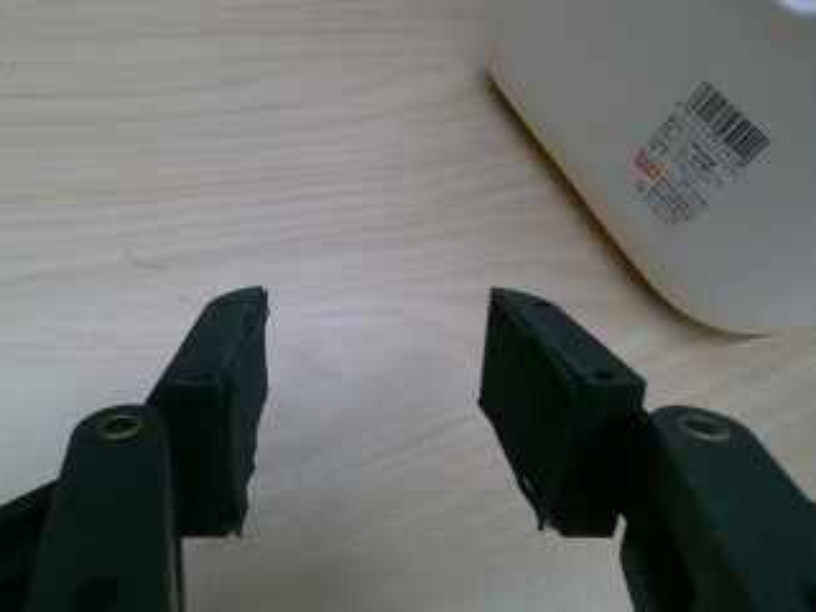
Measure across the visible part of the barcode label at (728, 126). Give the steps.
Actual size ≈ 2.3 cm
Edge pixels: (694, 93), (756, 154)
Size in pixels = √((756 − 694)² + (154 − 93)²) = 87 px
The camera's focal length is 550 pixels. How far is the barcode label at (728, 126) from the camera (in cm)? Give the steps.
Depth = focal length × actual size ÷ size in pixels = 550 × 2.3 ÷ 87 = 14.5 cm
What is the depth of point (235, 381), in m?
0.077
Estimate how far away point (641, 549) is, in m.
0.070
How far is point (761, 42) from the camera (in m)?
0.131
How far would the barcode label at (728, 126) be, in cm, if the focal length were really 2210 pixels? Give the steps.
Depth = focal length × actual size ÷ size in pixels = 2210 × 2.3 ÷ 87 = 58.4 cm
